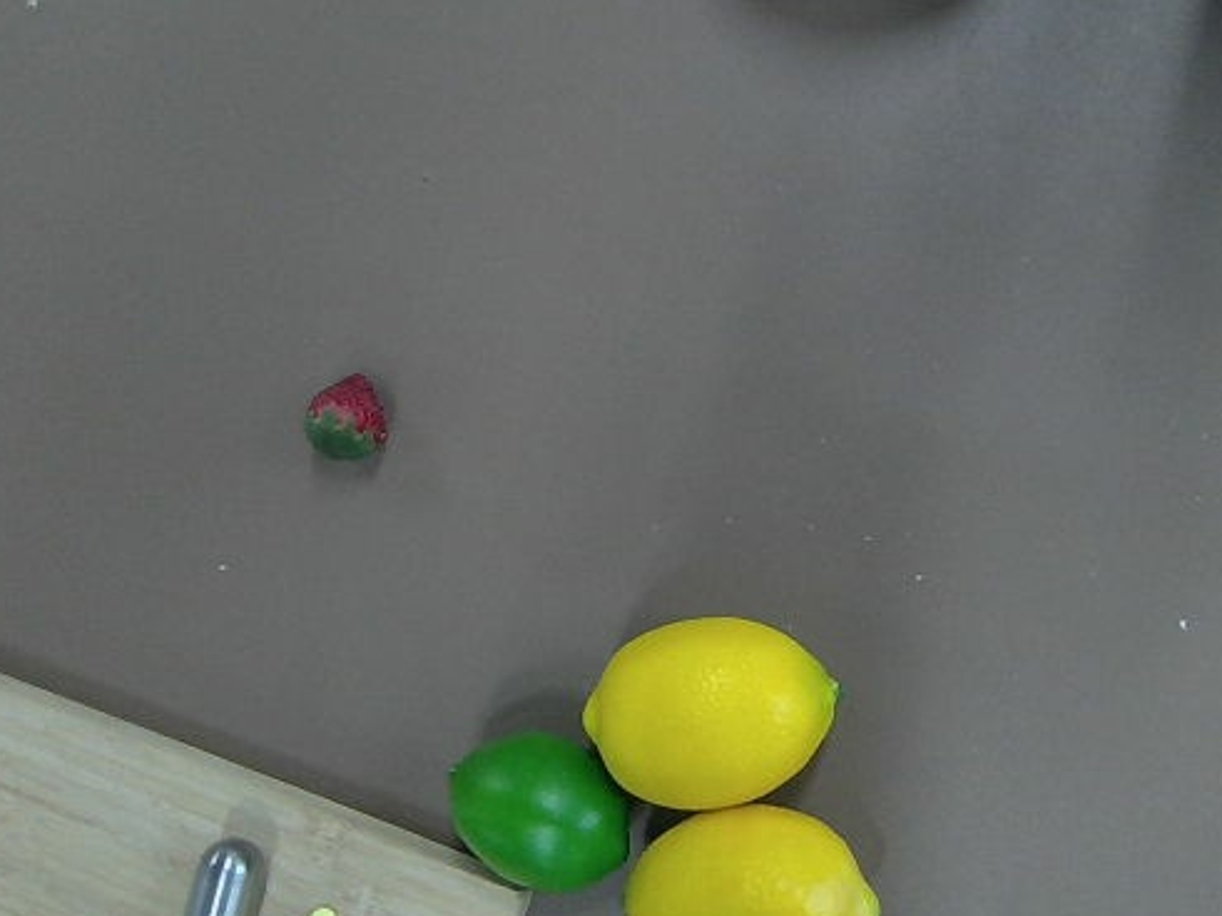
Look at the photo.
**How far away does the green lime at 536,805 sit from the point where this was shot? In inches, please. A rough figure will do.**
16 inches

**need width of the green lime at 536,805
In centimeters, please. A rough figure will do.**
6 centimeters

